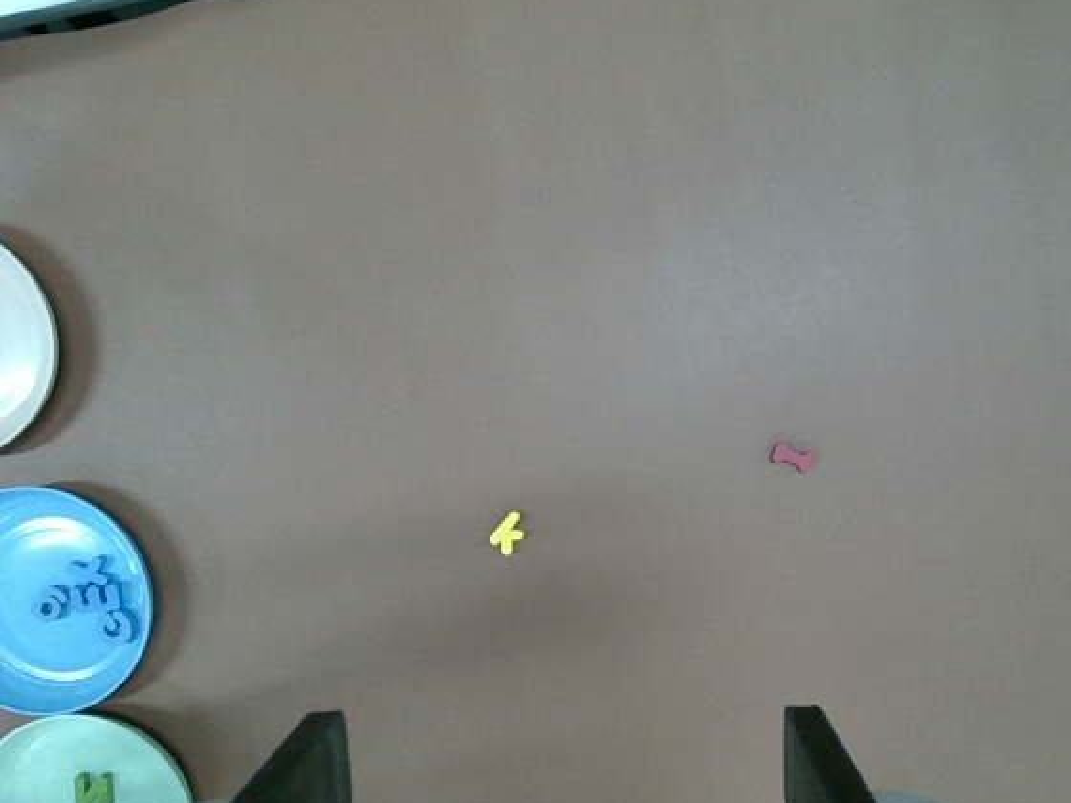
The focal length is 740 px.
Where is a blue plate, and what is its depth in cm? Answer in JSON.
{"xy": [73, 576], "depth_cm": 64.5}
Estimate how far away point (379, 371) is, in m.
0.617
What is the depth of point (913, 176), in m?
0.583
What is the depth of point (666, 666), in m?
0.631
